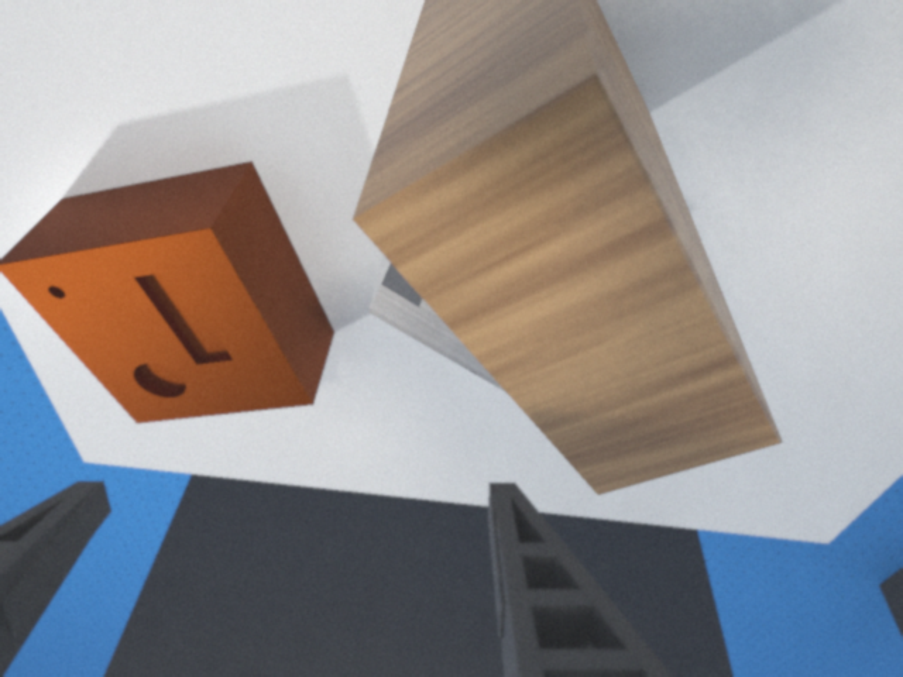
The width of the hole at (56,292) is 1 centimeter.
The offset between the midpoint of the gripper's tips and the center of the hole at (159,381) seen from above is 24 centimeters.
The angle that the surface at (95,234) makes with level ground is 90 degrees.
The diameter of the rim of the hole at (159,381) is 3 centimeters.
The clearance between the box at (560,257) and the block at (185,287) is 14 centimeters.
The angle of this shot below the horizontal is 46 degrees.
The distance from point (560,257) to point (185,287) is 26 centimeters.
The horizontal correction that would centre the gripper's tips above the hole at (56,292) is 23 centimeters.
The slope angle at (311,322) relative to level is 90 degrees.
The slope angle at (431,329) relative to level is 66 degrees.
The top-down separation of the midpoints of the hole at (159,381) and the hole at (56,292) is 8 centimeters.
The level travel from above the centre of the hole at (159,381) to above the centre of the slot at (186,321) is 6 centimeters.
